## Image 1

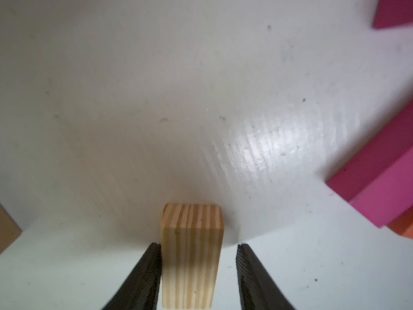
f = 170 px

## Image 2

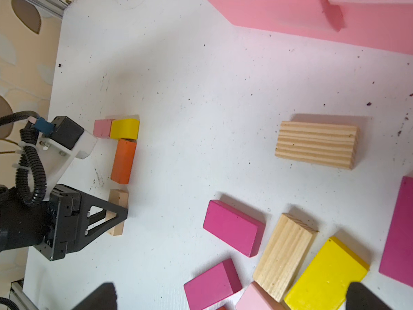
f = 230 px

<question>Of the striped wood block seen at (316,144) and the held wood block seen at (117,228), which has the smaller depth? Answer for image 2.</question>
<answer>striped wood block</answer>
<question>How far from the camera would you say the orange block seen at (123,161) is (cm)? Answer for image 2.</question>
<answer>35.2</answer>
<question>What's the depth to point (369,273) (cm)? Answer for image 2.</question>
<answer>15.0</answer>
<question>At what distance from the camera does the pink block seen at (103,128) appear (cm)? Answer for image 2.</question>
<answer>40.6</answer>
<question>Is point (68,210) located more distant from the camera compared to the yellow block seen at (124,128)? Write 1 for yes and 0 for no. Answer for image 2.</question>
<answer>0</answer>
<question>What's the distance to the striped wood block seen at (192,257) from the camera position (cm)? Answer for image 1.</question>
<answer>8.2</answer>
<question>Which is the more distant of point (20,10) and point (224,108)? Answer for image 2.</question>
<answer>point (20,10)</answer>
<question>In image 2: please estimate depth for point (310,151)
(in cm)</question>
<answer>17.7</answer>
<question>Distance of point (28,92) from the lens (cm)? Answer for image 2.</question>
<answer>71.5</answer>
